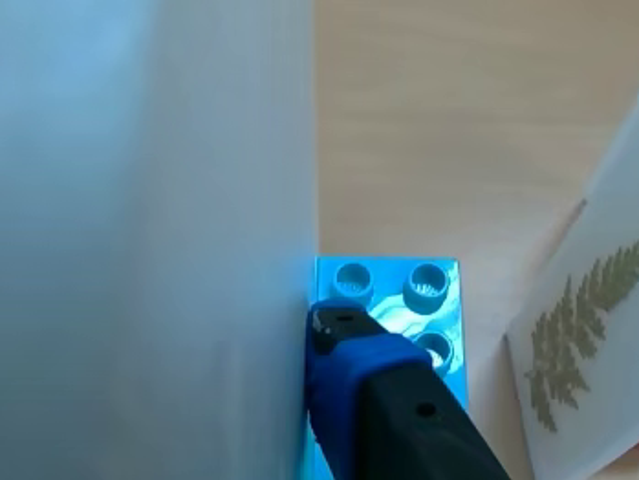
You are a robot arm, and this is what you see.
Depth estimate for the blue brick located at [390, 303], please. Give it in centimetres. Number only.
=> 17.2
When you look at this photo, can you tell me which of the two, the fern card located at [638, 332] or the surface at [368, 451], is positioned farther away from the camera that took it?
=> fern card located at [638, 332]
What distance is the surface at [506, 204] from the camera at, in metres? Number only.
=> 0.267
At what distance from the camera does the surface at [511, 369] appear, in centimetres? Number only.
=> 23.2
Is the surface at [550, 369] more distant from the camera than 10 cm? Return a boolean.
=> true
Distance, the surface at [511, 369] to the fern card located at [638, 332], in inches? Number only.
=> 3.4
